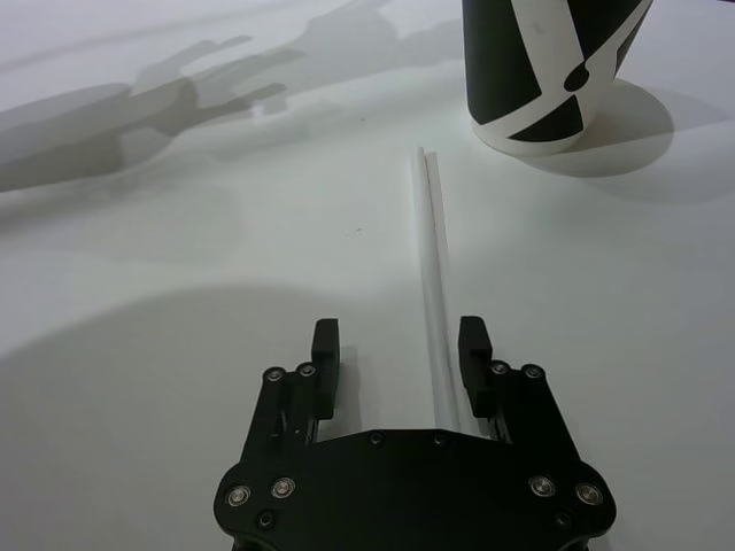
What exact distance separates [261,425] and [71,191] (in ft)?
0.703

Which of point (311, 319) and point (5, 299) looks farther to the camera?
point (5, 299)

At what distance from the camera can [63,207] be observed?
25.7cm

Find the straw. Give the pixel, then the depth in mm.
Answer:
(433, 277), 203 mm

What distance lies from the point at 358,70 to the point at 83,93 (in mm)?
204

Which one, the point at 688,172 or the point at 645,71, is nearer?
the point at 688,172

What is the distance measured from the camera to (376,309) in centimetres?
19.5

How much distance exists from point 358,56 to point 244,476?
11.51 inches

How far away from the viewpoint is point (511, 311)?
189 mm

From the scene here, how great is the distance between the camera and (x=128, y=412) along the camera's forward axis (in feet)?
0.587

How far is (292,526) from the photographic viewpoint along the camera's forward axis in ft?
0.325

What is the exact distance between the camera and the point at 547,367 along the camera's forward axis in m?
0.172

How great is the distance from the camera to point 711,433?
153mm

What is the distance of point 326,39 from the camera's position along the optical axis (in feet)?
1.105

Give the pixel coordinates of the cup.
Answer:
(546, 63)

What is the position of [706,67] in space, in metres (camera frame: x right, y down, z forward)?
(0.205, -0.126, 0.271)

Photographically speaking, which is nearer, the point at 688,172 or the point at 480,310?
the point at 480,310

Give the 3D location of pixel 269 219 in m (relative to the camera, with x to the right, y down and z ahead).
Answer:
(-0.052, -0.028, 0.234)

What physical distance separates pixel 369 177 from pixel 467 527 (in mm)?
184
